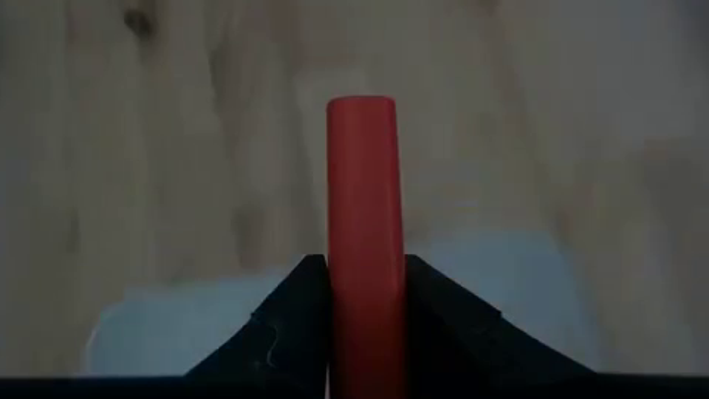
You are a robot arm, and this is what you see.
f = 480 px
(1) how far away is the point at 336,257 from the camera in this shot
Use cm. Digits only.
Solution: 8.8
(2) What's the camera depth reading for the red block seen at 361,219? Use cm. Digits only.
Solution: 8.8
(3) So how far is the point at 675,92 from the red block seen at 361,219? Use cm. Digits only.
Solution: 30.2
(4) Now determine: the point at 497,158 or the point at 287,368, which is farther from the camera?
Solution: point at 497,158
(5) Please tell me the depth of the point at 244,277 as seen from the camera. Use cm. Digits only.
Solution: 27.3
